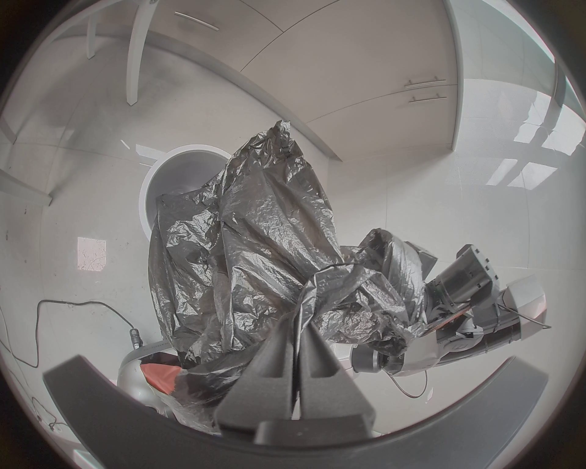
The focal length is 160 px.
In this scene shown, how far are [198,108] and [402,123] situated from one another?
0.83 m

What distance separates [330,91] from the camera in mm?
458

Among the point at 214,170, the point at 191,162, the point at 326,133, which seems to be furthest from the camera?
the point at 326,133

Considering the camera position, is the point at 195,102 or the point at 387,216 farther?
the point at 387,216

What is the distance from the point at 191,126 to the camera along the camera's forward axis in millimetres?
409

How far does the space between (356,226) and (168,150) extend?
935 millimetres

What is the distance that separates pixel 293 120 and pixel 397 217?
747 millimetres

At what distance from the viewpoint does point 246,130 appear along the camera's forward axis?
57.0 cm

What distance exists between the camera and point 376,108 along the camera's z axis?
489mm

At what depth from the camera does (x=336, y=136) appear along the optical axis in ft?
2.40

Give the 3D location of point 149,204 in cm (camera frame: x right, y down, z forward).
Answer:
(-22.6, -4.7, 19.3)

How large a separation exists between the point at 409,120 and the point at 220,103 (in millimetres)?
783

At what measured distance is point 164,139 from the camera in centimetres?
35.6

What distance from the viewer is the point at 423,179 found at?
64.5 cm

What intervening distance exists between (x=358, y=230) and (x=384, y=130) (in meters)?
0.55

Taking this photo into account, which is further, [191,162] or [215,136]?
[215,136]

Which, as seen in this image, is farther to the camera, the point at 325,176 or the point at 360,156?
the point at 325,176

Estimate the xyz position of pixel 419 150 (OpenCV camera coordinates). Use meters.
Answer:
(0.687, -0.455, 0.652)

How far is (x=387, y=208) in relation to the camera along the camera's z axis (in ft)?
2.52

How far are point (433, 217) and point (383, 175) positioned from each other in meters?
0.36

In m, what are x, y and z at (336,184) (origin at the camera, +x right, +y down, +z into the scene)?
(0.288, -0.327, 1.000)

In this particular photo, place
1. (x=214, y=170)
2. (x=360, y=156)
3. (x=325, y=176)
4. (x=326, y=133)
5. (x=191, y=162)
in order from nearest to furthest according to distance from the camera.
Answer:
(x=191, y=162), (x=214, y=170), (x=326, y=133), (x=360, y=156), (x=325, y=176)

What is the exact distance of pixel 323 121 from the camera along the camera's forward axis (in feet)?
2.08
